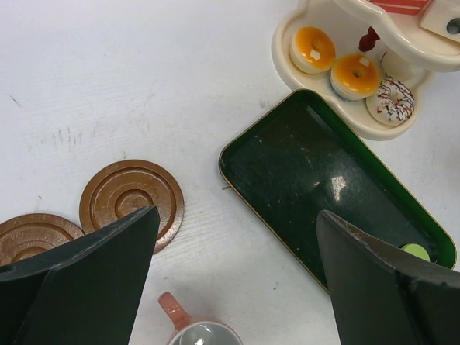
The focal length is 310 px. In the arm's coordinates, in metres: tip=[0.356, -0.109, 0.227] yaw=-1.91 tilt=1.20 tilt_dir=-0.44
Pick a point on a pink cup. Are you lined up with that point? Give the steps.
Pink cup: pixel (200, 339)
Spot straight below the gripper: (197, 249)
Offset right in the image ≈ 0.006 m
Offset up in the image ≈ -0.089 m
Image right, in the arm's axes = (cos(yaw), sin(yaw)) = (cos(-1.91), sin(-1.91)) = (-0.333, -0.943)
Image up, in the arm's axes = (-sin(yaw), cos(yaw)) = (0.943, -0.333)
Move = offset right × image right + offset up × image up = 0.006 × (-0.333, -0.943) + (-0.089) × (0.943, -0.333) = (-0.086, 0.024) m
Target = tip + move = (0.356, -0.109) + (-0.086, 0.024) = (0.270, -0.085) m
Length of the move = √((-0.086)² + 0.024²) = 0.089 m
Lined up (within 0.02 m)? 0.089 ≥ 0.02, so no
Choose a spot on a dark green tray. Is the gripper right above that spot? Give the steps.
Dark green tray: pixel (299, 164)
Spot straight below the gripper: (197, 249)
Offset right in the image ≈ 0.126 m
Offset up in the image ≈ 0.112 m
Image right, in the arm's axes = (cos(yaw), sin(yaw)) = (cos(-1.91), sin(-1.91)) = (-0.333, -0.943)
Image up, in the arm's axes = (-sin(yaw), cos(yaw)) = (0.943, -0.333)
Move = offset right × image right + offset up × image up = 0.126 × (-0.333, -0.943) + 0.112 × (0.943, -0.333) = (0.064, -0.156) m
Target = tip + move = (0.356, -0.109) + (0.064, -0.156) = (0.420, -0.265) m
Length of the move = √(0.064² + (-0.156)²) = 0.169 m
Lined up (within 0.02 m)? 0.169 ≥ 0.02, so no
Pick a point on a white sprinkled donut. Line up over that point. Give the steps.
White sprinkled donut: pixel (390, 105)
Spot straight below the gripper: (197, 249)
Offset right in the image ≈ 0.253 m
Offset up in the image ≈ 0.201 m
Image right, in the arm's axes = (cos(yaw), sin(yaw)) = (cos(-1.91), sin(-1.91)) = (-0.333, -0.943)
Image up, in the arm's axes = (-sin(yaw), cos(yaw)) = (0.943, -0.333)
Move = offset right × image right + offset up × image up = 0.253 × (-0.333, -0.943) + 0.201 × (0.943, -0.333) = (0.105, -0.306) m
Target = tip + move = (0.356, -0.109) + (0.105, -0.306) = (0.461, -0.415) m
Length of the move = √(0.105² + (-0.306)²) = 0.324 m
Already lined up (within 0.02 m)? 0.324 ≥ 0.02, so no
